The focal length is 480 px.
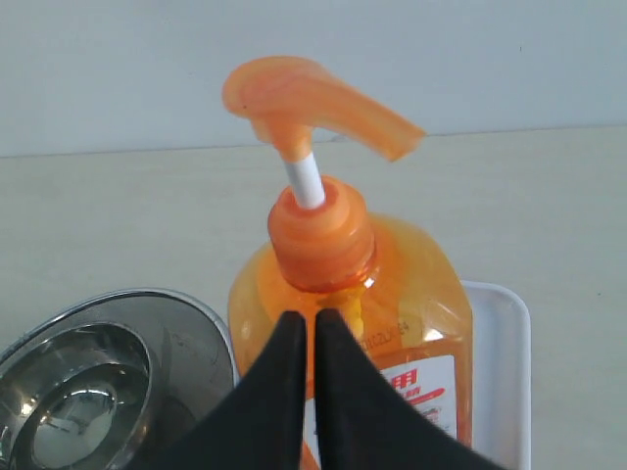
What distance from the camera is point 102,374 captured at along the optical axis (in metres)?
0.385

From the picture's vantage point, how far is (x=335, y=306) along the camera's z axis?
16.9 centimetres

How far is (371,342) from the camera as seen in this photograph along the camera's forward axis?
0.546 ft

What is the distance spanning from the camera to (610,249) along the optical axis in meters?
0.431

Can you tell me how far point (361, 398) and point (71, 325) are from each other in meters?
0.383

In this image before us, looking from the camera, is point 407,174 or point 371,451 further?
point 407,174

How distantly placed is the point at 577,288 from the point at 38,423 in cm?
43.9

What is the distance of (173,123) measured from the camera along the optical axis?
706 mm

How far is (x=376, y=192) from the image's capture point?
0.565m

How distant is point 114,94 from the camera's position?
2.282ft

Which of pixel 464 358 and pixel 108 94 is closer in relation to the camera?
pixel 464 358

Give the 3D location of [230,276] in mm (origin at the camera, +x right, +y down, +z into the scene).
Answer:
(-86, 65, 509)

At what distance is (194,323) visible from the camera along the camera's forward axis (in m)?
0.386

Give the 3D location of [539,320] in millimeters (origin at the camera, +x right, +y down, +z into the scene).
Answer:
(183, 85, 393)

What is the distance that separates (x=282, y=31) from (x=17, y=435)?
470mm

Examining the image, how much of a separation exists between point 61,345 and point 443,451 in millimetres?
394

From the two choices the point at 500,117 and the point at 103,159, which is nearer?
the point at 500,117
